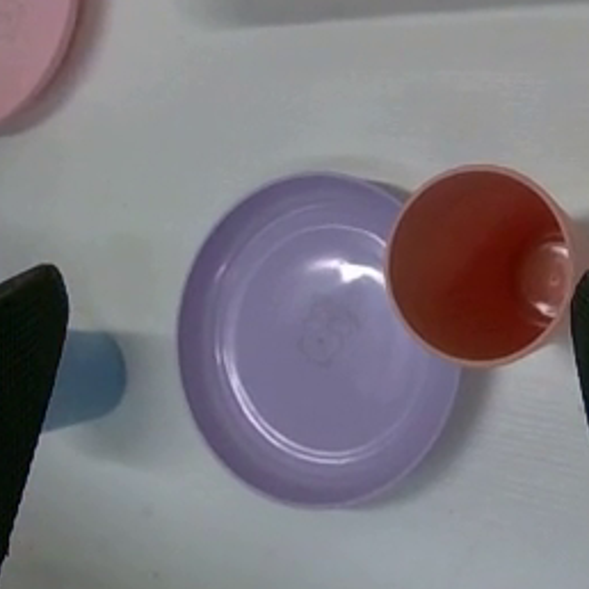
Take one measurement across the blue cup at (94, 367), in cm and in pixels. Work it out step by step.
Physical size ≈ 5.9 cm
Edge pixels: (80, 420), (103, 334)
Size in the image = √((103 − 80)² + (420 − 334)²) = 89 px
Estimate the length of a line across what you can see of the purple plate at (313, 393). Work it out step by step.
Physical size ≈ 20.0 cm
Edge pixels: (255, 192), (364, 500)
Size in the image = √((364 − 255)² + (500 − 192)²) = 327 px
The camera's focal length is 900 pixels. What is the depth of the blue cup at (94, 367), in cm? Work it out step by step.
Depth = focal length × physical size ÷ size in the image = 900 × 5.9 ÷ 89 = 59.7 cm
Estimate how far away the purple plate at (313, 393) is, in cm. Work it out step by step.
Depth = focal length × physical size ÷ size in the image = 900 × 20.0 ÷ 327 = 55.0 cm
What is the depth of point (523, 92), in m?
0.524
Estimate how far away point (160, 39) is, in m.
0.662
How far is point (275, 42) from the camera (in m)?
0.613
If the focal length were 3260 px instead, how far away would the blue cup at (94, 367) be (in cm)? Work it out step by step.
Depth = focal length × physical size ÷ size in the image = 3260 × 5.9 ÷ 89 = 216.1 cm
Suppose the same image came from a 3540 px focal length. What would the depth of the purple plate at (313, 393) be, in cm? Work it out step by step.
Depth = focal length × physical size ÷ size in the image = 3540 × 20.0 ÷ 327 = 216.5 cm
